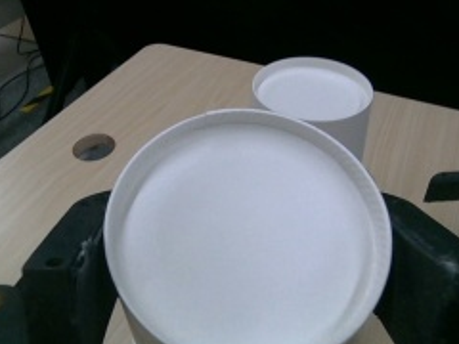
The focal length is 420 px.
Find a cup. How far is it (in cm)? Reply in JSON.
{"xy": [312, 90], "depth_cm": 18.5}
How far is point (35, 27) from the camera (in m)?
1.392
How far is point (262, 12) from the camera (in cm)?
92.0
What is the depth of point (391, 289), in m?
0.085
